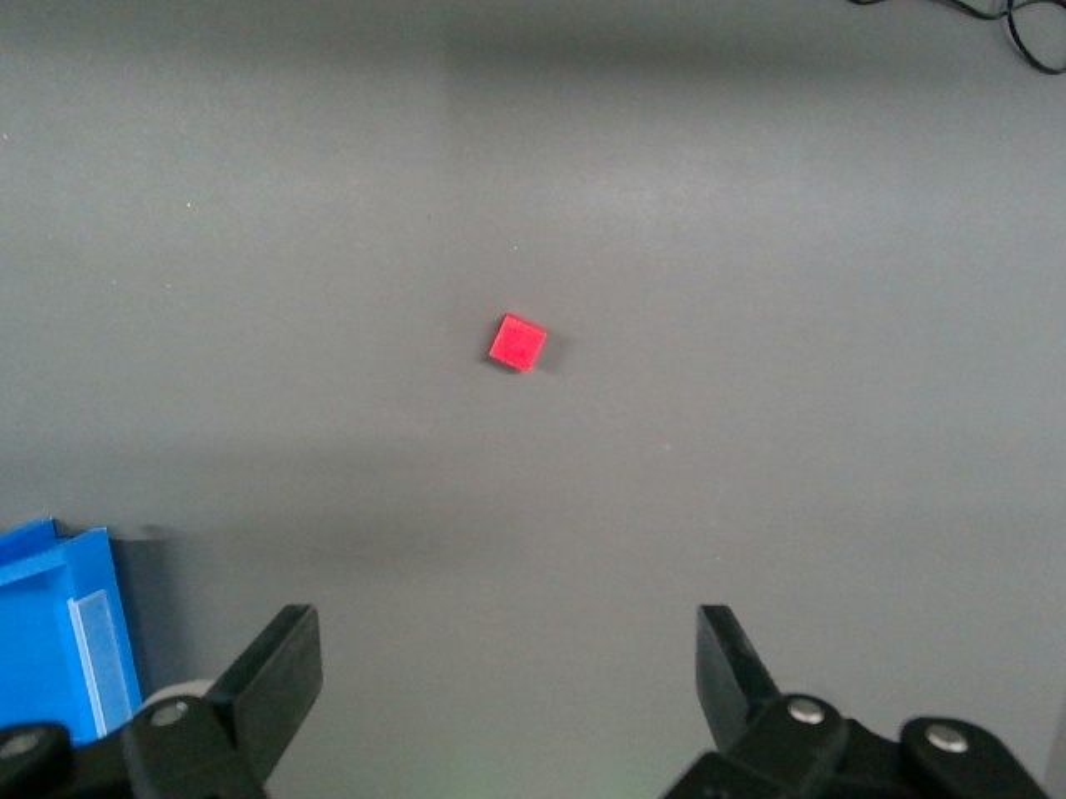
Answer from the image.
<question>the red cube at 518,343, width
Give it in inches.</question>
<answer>1.5 inches</answer>
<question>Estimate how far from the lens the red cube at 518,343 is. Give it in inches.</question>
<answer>21.0 inches</answer>
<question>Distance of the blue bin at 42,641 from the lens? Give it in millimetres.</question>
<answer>571 millimetres</answer>
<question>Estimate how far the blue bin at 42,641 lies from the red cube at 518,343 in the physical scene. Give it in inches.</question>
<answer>19.8 inches</answer>
